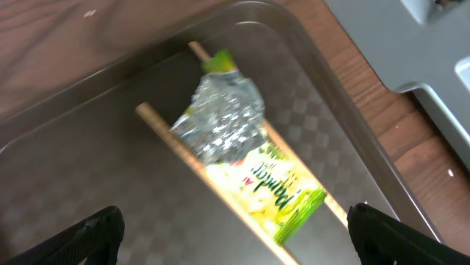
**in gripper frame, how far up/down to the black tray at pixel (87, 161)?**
Move 3.3 centimetres down.

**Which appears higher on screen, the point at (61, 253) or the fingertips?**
In the image, the fingertips appear higher than the point at (61, 253).

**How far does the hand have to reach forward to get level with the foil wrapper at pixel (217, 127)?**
About 7.9 centimetres, forward only.

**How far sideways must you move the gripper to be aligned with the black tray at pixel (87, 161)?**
12.1 centimetres left, roughly.

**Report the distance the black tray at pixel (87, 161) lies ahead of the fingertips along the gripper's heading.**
I'd say 9.1 centimetres.

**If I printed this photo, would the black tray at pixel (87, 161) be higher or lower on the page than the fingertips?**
In the photo, the black tray at pixel (87, 161) appears higher than the fingertips.

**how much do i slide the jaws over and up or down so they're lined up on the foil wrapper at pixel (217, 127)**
You'd go 1.2 centimetres left and 0.2 centimetres up.

